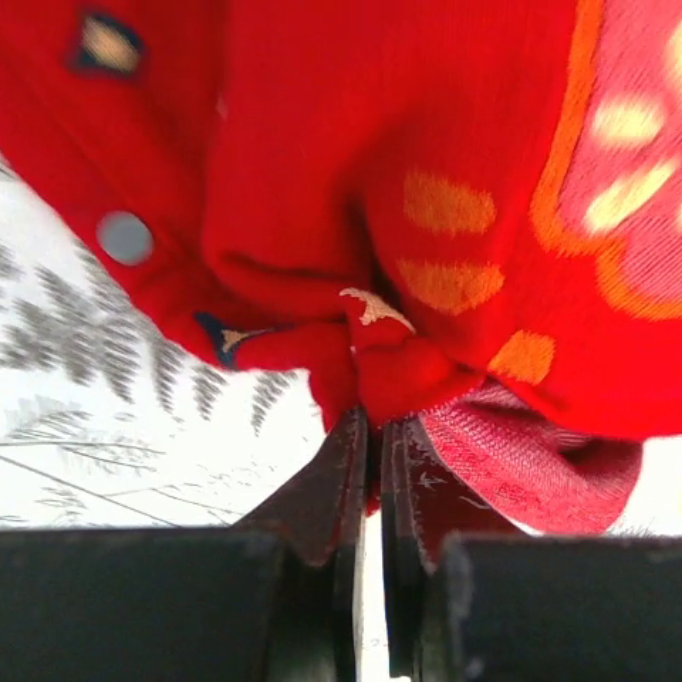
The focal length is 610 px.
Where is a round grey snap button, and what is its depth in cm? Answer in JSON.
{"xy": [125, 235], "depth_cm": 18.0}
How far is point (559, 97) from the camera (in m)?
0.107
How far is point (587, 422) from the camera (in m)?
0.174
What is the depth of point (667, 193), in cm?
12.0
